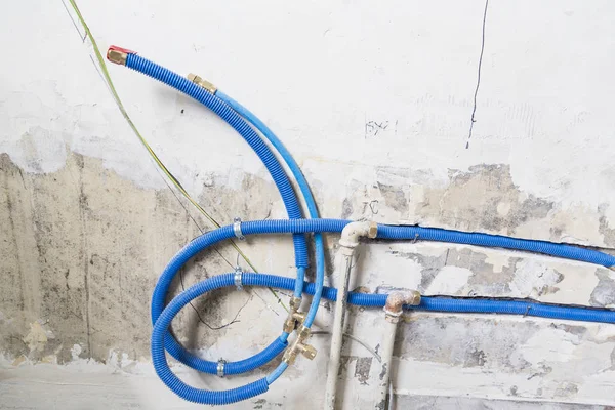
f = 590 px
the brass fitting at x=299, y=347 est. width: 1.7in
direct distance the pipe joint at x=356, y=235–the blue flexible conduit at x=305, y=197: 4.3in
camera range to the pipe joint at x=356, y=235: 39.0in
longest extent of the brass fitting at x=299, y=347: 2.7in
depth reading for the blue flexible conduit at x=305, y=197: 40.1in
